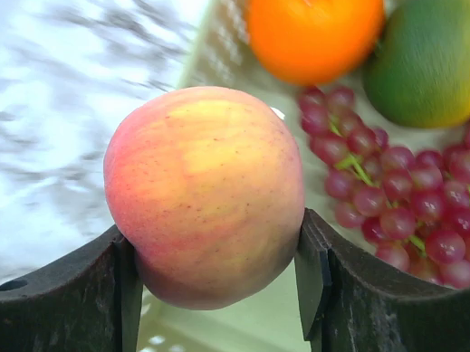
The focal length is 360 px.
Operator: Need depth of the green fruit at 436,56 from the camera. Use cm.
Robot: 16.6 centimetres, roughly.
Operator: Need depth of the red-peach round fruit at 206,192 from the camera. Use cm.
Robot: 9.6 centimetres, roughly.
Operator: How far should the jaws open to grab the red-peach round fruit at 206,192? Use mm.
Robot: I'd put it at 58 millimetres.
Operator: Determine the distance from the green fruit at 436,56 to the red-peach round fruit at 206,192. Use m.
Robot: 0.138 metres
